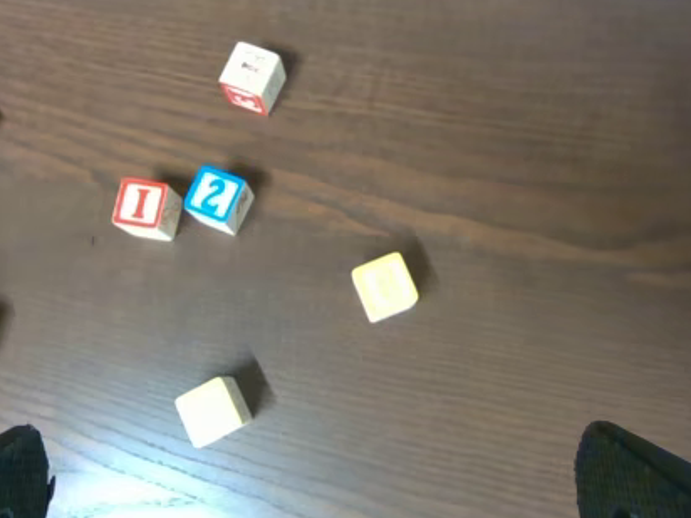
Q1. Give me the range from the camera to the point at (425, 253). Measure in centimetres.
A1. 34.1 cm

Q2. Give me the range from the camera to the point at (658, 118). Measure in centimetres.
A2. 35.2 cm

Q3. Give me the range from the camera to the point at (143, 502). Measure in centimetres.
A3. 31.7 cm

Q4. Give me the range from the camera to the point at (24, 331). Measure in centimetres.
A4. 34.2 cm

